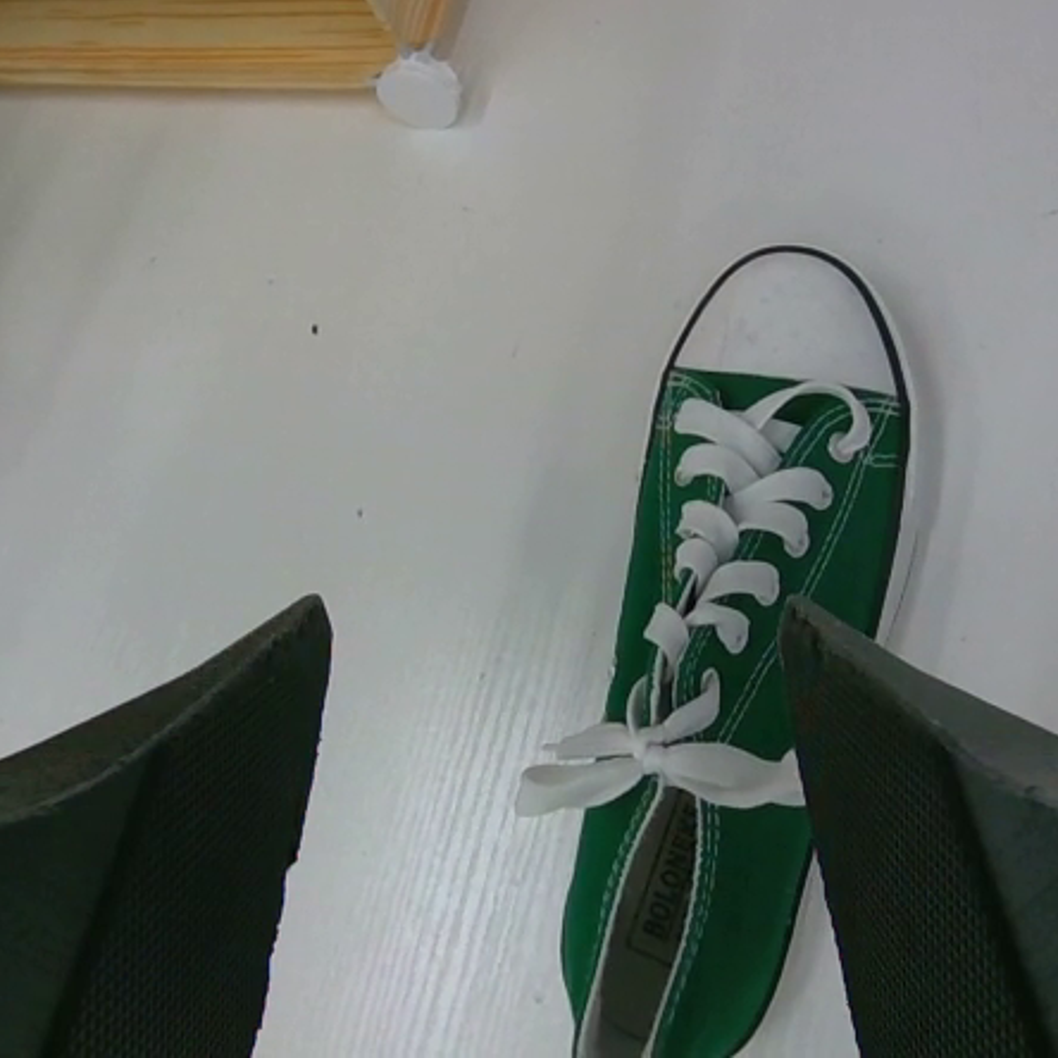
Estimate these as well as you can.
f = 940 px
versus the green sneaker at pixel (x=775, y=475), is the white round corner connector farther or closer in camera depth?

Farther

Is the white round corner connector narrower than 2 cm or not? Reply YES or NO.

NO

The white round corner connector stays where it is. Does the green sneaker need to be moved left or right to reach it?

Left

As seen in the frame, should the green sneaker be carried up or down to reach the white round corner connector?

Up

